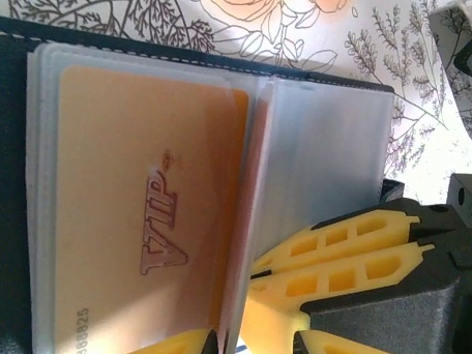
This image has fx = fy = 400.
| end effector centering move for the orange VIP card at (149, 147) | Left: 2.7 centimetres; up: 4.0 centimetres. |
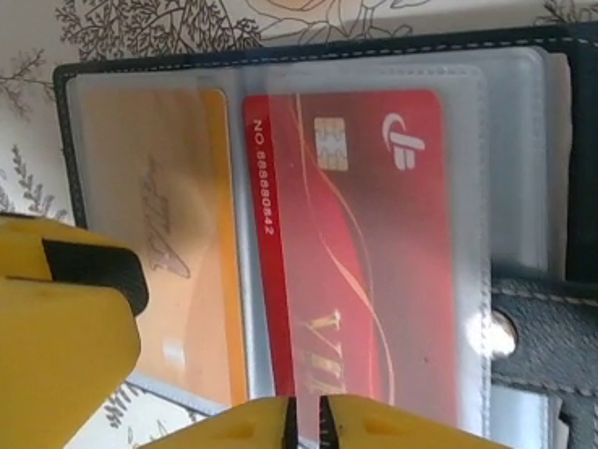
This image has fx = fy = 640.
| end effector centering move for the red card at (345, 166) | Right: 0.8 centimetres; up: 2.0 centimetres. |
